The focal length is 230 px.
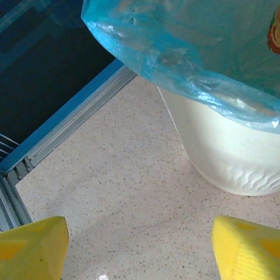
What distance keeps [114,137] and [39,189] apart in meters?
0.21

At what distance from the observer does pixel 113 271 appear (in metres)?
0.41

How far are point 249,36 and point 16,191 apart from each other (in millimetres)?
584

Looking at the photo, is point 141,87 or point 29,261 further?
point 141,87

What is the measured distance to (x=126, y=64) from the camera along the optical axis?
17.2 centimetres

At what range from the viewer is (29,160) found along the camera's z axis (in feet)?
1.94

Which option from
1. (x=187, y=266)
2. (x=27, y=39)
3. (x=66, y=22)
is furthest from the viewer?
(x=66, y=22)

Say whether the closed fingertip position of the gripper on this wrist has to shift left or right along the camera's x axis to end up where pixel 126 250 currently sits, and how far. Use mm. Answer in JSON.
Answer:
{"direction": "left", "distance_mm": 25}

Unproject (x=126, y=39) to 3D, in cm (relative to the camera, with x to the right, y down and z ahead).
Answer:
(-1.0, -7.3, 16.5)

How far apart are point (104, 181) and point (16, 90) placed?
0.957 feet

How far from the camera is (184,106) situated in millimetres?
192

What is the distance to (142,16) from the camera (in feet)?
0.65

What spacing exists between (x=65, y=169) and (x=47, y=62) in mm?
253

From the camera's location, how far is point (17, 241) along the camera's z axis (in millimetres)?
68

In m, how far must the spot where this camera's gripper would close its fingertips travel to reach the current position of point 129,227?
0.36

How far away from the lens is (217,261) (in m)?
0.09

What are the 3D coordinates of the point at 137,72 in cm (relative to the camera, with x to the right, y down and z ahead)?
(-0.2, -5.0, 17.2)

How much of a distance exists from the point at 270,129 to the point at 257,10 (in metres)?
0.25

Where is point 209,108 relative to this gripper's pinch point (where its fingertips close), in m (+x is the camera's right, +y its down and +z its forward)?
(0.048, -0.057, 0.065)

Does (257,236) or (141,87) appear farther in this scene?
(141,87)

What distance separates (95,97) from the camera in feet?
2.02

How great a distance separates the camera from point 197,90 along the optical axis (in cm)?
14.8

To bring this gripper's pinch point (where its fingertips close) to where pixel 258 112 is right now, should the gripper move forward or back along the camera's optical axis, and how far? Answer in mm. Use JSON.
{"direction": "forward", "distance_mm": 39}

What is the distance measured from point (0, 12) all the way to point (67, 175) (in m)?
0.34

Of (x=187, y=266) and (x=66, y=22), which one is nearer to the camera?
(x=187, y=266)

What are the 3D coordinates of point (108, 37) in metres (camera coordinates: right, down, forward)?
(-0.024, -0.076, 0.169)

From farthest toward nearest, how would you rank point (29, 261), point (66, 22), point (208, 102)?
point (66, 22)
point (208, 102)
point (29, 261)
